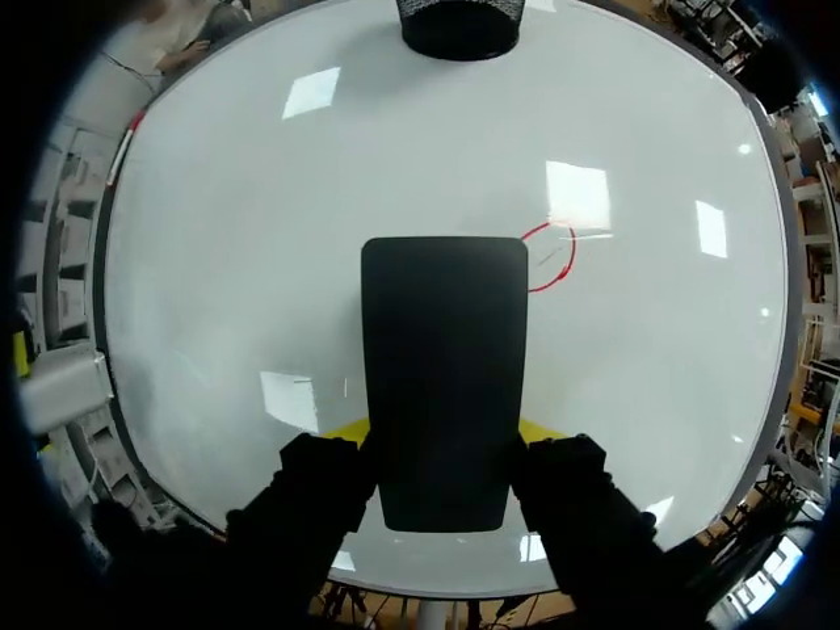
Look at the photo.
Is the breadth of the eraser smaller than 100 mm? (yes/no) yes
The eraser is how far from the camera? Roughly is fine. About 83 mm.
